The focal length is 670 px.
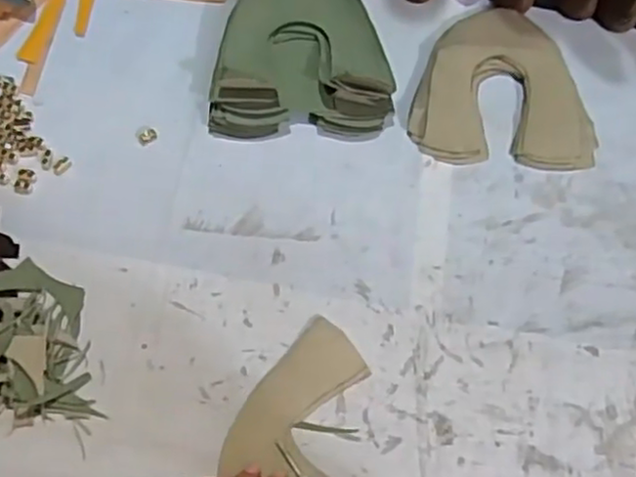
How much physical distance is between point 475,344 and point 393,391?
0.272ft

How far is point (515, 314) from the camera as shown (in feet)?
1.970

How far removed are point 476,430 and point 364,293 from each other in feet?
0.461

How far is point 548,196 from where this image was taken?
64.7cm

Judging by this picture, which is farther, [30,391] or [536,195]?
[536,195]

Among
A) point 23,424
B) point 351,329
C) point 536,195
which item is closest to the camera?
point 23,424

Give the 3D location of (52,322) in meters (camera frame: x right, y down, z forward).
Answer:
(-0.221, 0.069, 0.548)

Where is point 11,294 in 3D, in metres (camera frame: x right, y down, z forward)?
(-0.258, 0.048, 0.552)

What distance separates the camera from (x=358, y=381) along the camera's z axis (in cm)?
56.5

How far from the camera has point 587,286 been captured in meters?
0.620

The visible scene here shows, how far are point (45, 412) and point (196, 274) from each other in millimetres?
163

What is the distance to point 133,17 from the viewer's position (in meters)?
0.667

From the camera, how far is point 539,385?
0.582 meters

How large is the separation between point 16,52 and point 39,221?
18.7cm

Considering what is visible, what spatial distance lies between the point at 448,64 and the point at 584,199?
7.15 inches

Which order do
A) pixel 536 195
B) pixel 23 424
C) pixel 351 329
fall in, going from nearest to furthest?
pixel 23 424 → pixel 351 329 → pixel 536 195

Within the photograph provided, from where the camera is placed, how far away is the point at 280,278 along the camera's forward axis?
589 mm

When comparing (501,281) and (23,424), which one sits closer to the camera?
(23,424)

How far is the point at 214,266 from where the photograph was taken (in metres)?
0.584

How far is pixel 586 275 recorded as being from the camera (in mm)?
623

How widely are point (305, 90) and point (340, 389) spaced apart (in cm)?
27.9

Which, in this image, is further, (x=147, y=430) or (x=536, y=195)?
(x=536, y=195)

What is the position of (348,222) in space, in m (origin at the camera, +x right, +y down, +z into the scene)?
(0.027, -0.015, 0.611)
